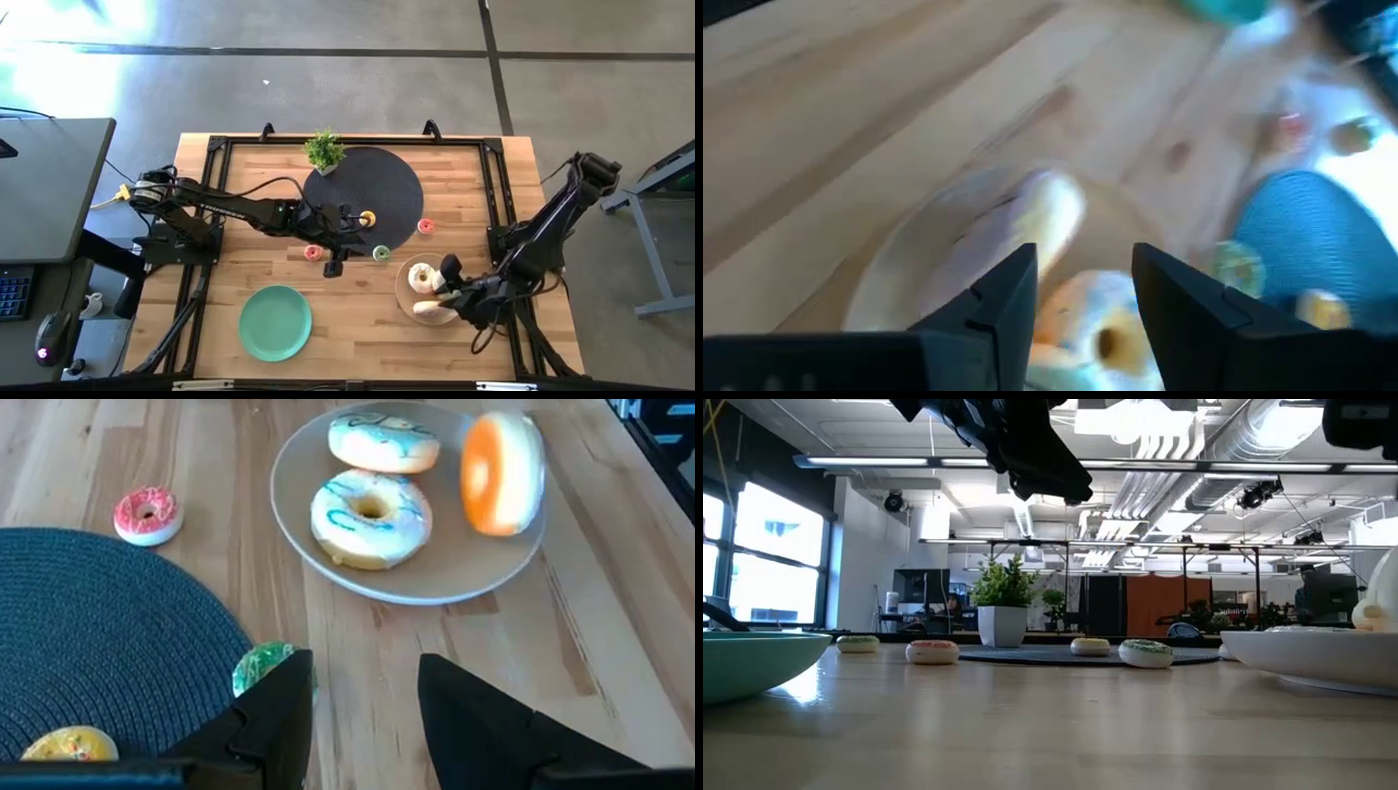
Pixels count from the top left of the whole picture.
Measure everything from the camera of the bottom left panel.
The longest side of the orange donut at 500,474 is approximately 8.0 cm.
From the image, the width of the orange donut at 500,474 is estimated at 5.6 cm.
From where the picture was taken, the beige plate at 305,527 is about 31.5 cm away.
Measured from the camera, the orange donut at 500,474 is 28.7 cm away.
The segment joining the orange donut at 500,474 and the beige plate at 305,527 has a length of 13.4 cm.
